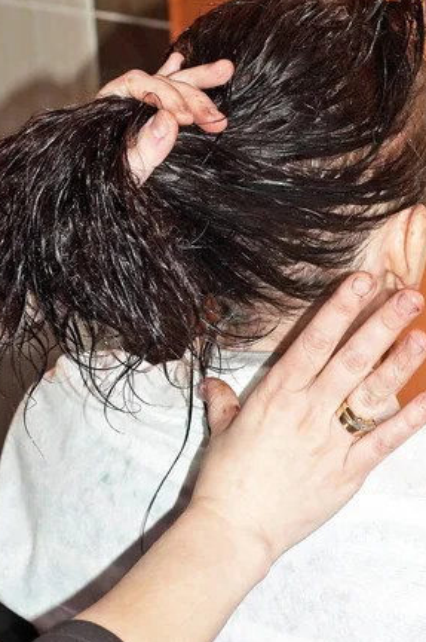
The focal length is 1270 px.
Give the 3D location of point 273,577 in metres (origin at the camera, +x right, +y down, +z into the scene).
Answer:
(0.06, 0.26, 1.31)

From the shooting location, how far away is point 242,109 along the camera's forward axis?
1207 millimetres

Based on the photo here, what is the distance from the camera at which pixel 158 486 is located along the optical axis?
4.57 feet

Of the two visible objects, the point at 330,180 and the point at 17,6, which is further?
the point at 17,6

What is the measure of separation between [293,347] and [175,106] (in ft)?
0.80

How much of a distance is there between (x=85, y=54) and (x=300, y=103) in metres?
1.23

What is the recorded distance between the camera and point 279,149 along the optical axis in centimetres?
120

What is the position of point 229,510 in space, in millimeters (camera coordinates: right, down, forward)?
(13, 156, 1050)

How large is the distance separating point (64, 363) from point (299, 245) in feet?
1.23

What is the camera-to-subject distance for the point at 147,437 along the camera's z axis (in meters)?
1.41

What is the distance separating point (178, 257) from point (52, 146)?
0.15 metres

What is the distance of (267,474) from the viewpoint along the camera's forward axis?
3.47 ft

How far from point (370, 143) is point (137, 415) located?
410 mm

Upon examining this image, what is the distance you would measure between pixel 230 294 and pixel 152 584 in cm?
35

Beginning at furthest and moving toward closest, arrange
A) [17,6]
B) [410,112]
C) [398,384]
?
[17,6]
[410,112]
[398,384]

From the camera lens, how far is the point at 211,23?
1307mm

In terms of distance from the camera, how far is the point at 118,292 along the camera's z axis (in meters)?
1.14

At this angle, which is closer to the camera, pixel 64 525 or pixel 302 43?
pixel 302 43

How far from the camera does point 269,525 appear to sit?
1.06 m

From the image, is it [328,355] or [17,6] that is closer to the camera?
[328,355]

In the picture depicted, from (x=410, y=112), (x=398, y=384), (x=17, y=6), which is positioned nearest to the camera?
(x=398, y=384)

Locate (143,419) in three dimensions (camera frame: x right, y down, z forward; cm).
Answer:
(-8, 11, 142)

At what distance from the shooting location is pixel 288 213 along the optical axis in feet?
3.98
